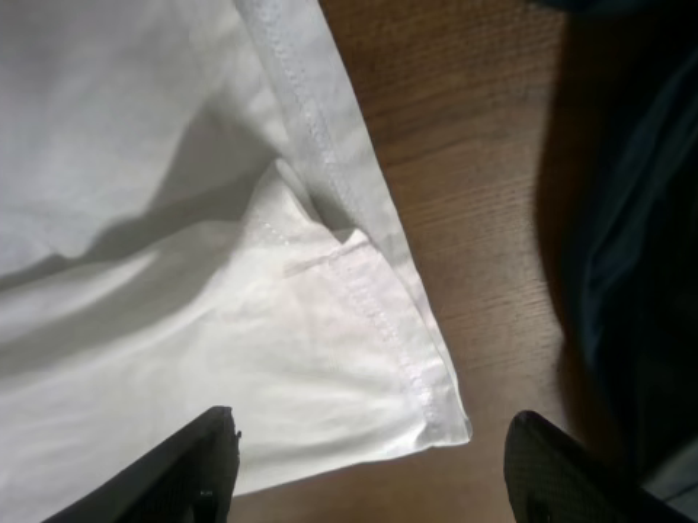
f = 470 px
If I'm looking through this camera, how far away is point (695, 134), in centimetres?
14.7 cm
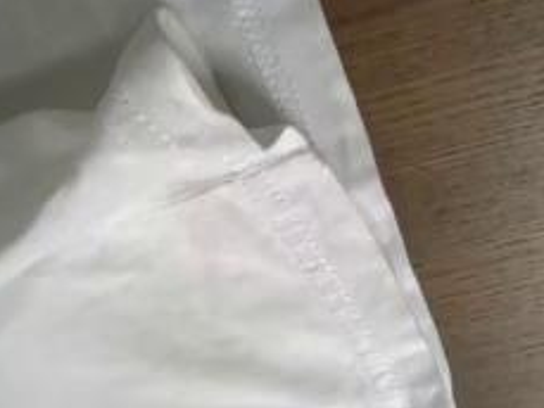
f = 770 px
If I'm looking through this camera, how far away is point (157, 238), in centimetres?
20.5 cm
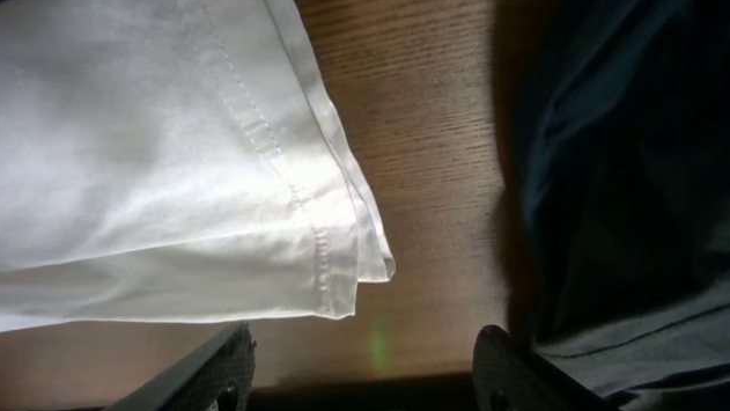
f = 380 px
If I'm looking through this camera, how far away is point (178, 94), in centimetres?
12.5 cm
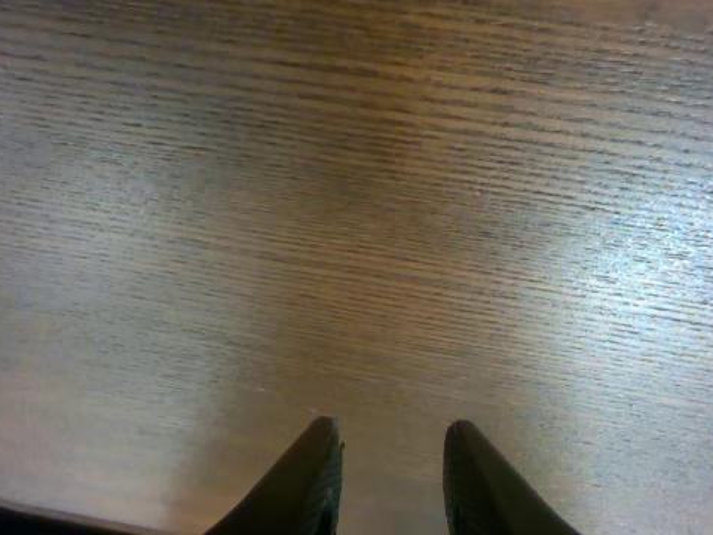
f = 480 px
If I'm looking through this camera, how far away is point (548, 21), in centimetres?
8.6 cm
